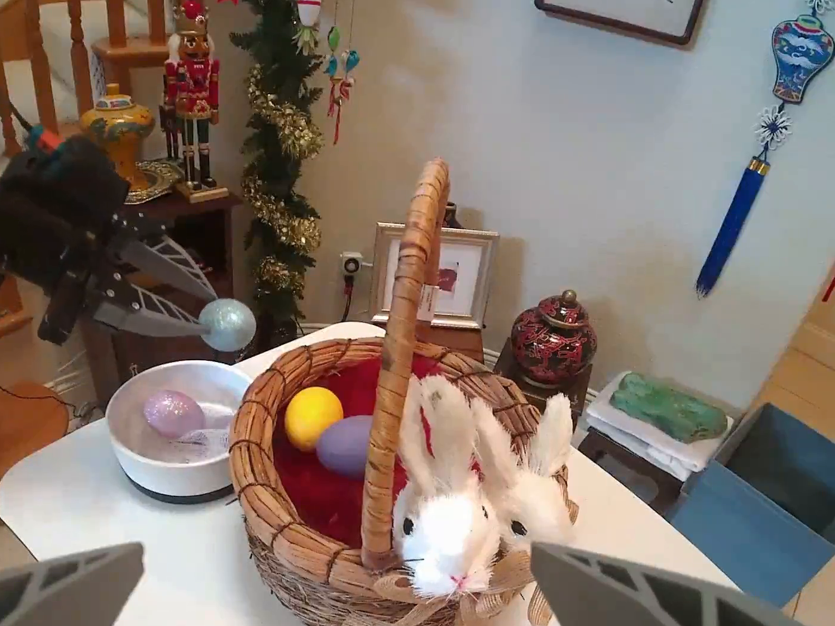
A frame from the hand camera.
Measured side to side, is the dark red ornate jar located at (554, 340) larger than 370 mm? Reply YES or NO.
NO
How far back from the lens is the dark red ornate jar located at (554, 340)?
1401 mm
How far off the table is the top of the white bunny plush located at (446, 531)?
218 mm
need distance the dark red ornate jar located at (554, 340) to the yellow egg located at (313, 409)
1151 mm
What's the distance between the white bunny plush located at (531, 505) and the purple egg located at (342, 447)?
123 mm
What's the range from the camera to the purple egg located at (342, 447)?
371 mm
